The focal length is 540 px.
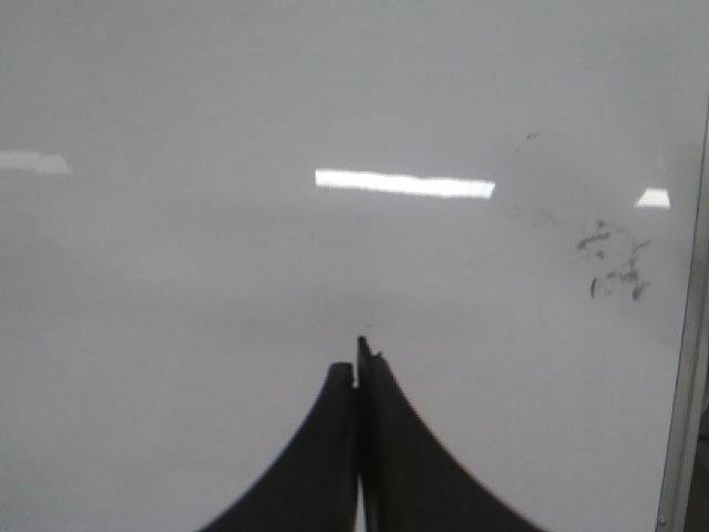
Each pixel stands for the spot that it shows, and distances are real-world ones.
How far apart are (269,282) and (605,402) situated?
0.259 m

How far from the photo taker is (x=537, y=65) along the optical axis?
374 millimetres

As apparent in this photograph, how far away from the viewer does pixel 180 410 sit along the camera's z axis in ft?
1.334

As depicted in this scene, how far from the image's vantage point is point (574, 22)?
14.60 inches

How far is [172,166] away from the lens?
38.6 cm

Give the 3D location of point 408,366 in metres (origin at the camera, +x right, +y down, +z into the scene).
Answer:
(0.042, 0.083, 0.399)

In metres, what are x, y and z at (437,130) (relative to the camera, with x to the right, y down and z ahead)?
(0.060, -0.086, 0.380)

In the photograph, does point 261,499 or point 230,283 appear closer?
point 261,499

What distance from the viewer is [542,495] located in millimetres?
409

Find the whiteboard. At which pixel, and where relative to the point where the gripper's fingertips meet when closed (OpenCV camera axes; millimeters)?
[165, 278], offset (-137, -14, 279)

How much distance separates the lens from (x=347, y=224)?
1.273 ft

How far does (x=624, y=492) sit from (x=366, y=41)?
37.6cm

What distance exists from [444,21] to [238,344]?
268mm

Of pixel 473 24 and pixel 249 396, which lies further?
pixel 249 396

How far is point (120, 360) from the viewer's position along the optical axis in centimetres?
40.4

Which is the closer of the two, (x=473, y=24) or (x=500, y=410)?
(x=473, y=24)

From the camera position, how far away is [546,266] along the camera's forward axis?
1.276ft

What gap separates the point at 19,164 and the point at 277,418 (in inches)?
10.18
